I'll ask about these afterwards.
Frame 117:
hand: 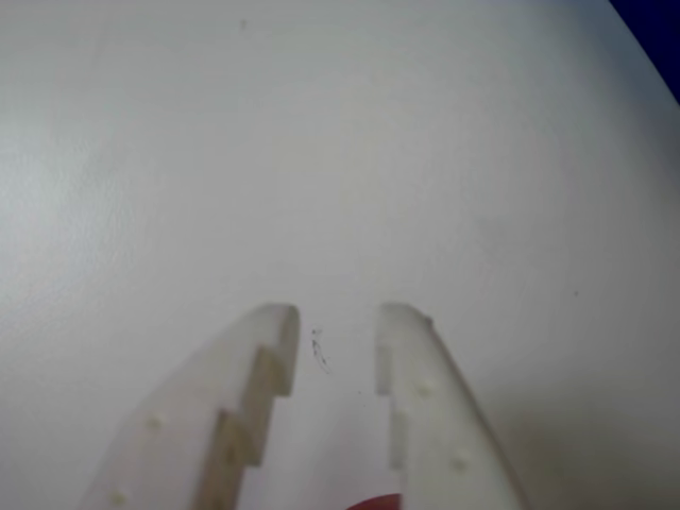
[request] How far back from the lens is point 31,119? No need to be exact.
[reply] The depth is 242 mm.
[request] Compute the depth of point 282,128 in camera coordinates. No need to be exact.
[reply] 249 mm or so.
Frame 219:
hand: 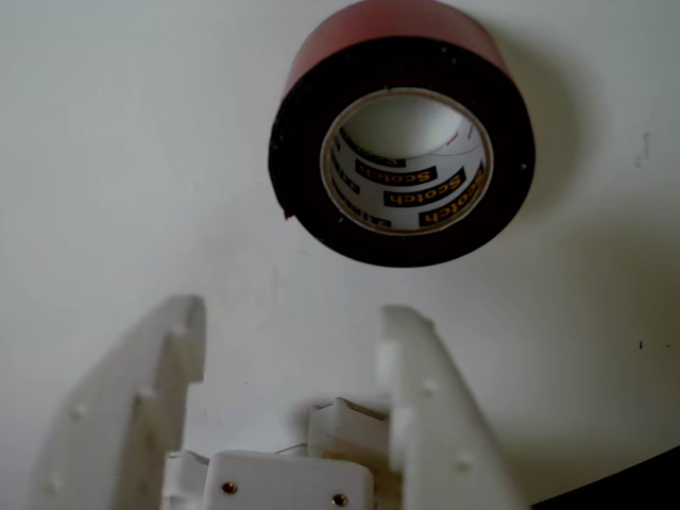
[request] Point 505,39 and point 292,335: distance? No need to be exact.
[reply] It's about 237 mm.
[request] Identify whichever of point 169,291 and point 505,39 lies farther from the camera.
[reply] Point 169,291 is further.
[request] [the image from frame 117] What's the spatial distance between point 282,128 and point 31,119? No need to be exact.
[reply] I get 240 mm.
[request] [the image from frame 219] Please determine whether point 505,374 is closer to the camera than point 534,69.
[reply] No
